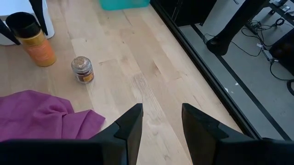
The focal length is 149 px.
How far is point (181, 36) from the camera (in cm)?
46.6
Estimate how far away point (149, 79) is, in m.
0.384
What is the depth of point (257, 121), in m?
1.384
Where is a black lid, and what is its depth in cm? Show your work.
Pixel: (23, 25)
Opposite edges: (16, 12), (29, 37)
Size in pixels = sqrt((29 - 16)^2 + (37 - 12)^2) = 28 px
Actual size: about 5.0 cm
Distance = focal length * actual size / size in pixels = 149 * 5.0 / 28 = 26.6 cm
